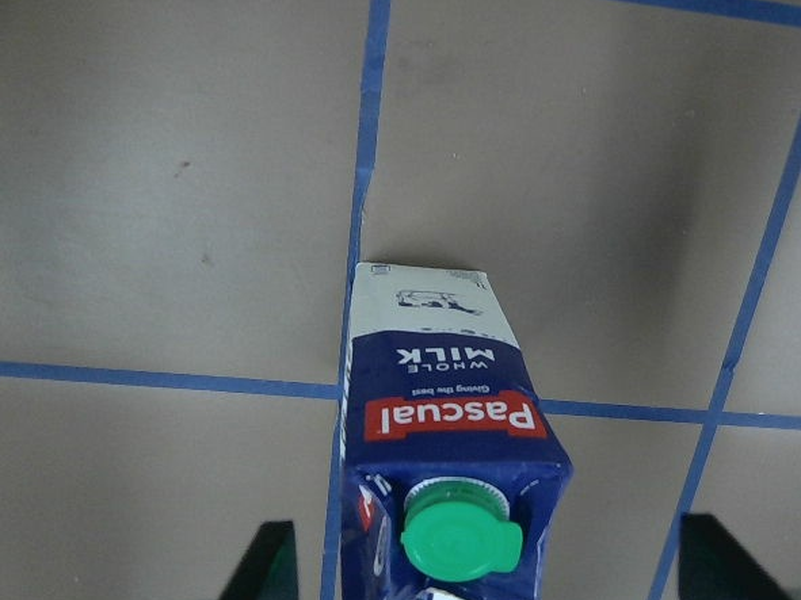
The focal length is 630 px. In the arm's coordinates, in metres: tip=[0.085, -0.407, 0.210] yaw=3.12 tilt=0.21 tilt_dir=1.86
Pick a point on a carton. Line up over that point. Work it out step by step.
Carton: pixel (449, 427)
Spot straight below the gripper: (468, 462)
Gap right in the image ≈ -0.005 m
Gap up in the image ≈ 0.005 m
Image right, in the arm's axes = (cos(yaw), sin(yaw)) = (cos(3.12), sin(3.12)) = (-1.000, 0.022)
Image up, in the arm's axes = (-sin(yaw), cos(yaw)) = (-0.022, -1.000)
Move = gap right * image right + gap up * image up = -0.005 * (-1.000, 0.022) + 0.005 * (-0.022, -1.000) = (0.005, -0.005) m
Goal = tip + move = (0.085, -0.407) + (0.005, -0.005) = (0.090, -0.412) m
Distance to move = sqrt(0.005^2 + (-0.005)^2) = 0.007 m
Lined up before moving (within 0.02 m)? 0.007 < 0.02, so yes
